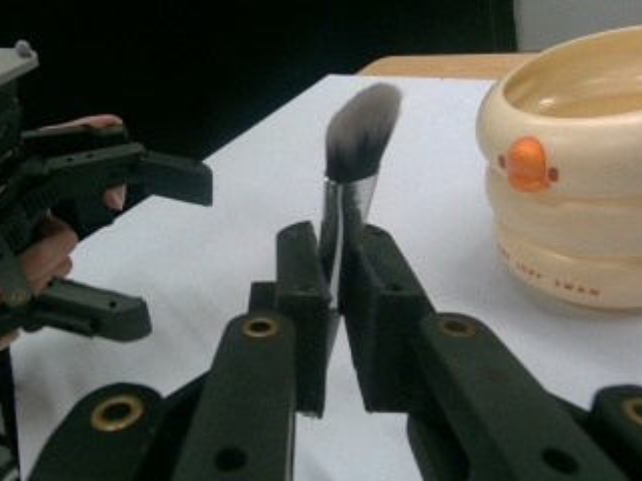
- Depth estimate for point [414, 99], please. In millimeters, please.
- I'd estimate 462 mm.
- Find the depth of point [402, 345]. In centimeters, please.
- The depth is 7.9 cm.
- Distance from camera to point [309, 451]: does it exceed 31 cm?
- no
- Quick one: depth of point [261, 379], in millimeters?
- The camera is 59 mm from point [261, 379].
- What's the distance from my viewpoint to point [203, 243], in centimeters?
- It's 39.2 cm away.
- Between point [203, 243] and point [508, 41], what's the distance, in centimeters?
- 176.1 cm
